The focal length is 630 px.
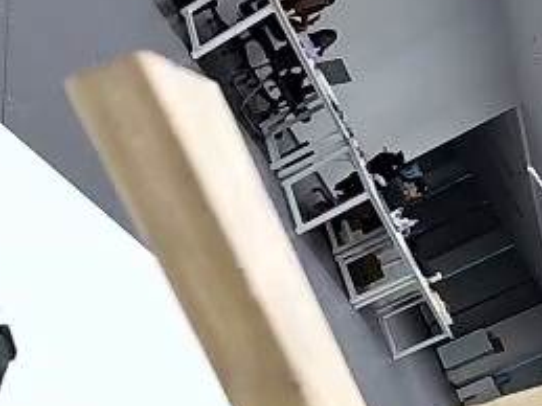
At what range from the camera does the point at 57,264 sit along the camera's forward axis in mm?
386

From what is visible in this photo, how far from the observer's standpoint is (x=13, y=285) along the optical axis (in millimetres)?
340

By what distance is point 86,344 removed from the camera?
0.368 m

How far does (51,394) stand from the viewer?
318 millimetres
